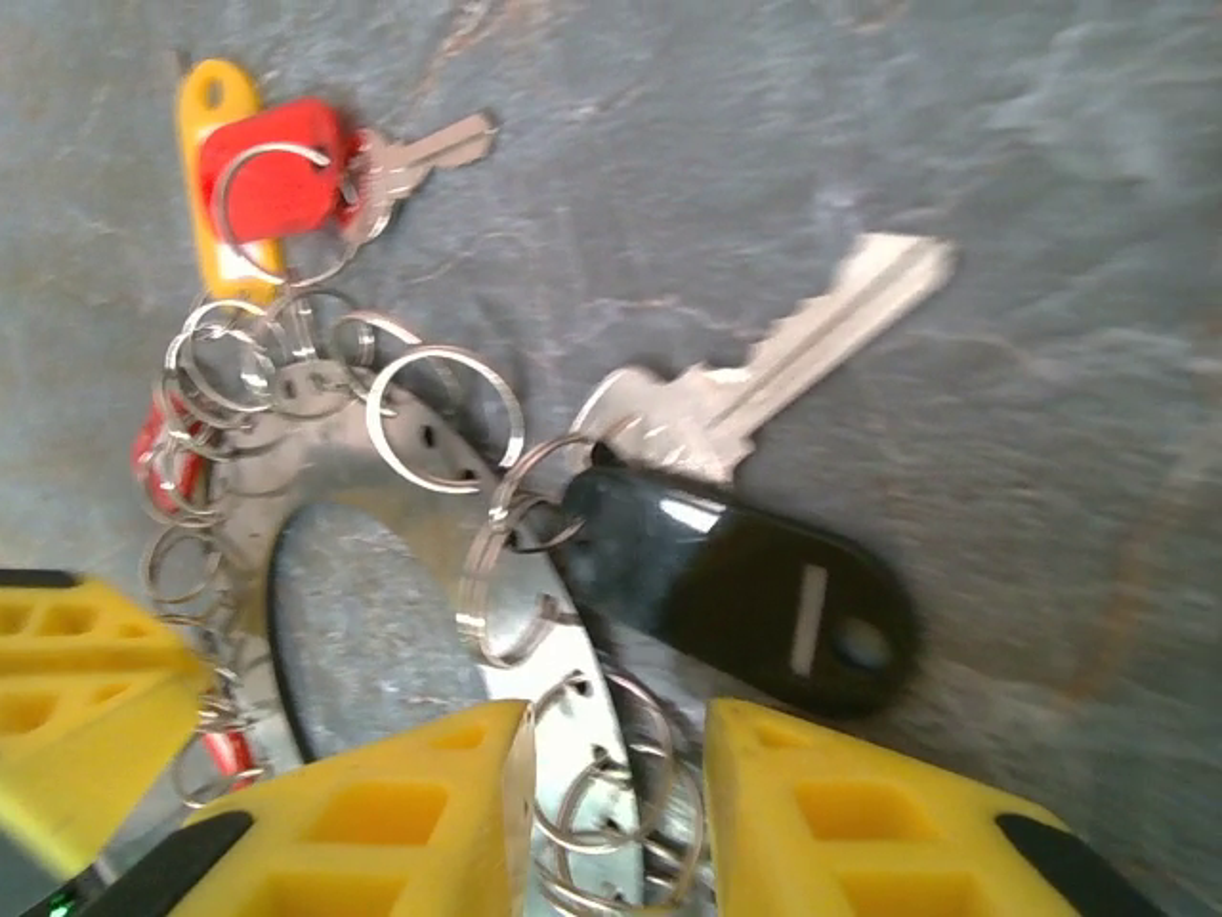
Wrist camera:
What size is the black tag at [787, 606] along its longest edge (cm)?
4.7 cm
Which one's nearer, the red tag at [281, 195] or the silver key at [690, 425]?
The silver key
Please compute the straight-line distance between the silver key at [690, 425] and the red tag at [281, 195]. [cm]
8.9 cm
